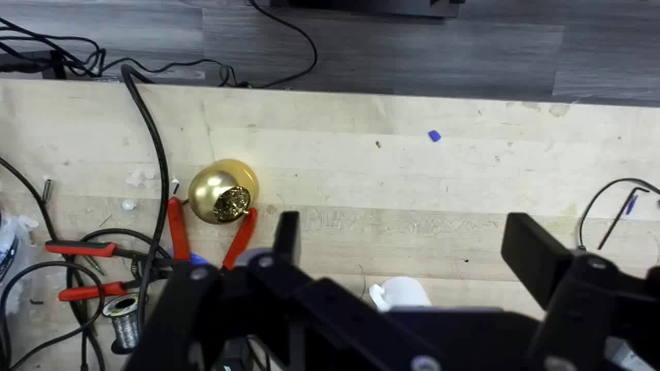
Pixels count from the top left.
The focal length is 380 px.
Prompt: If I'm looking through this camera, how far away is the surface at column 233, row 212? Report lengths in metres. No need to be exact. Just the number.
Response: 0.42

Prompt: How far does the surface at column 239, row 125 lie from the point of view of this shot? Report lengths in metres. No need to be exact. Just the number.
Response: 0.44

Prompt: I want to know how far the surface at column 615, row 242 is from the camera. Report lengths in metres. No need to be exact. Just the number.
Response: 0.48

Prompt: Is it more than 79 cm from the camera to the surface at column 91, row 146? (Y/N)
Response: N

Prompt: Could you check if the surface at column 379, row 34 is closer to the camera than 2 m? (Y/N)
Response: Y

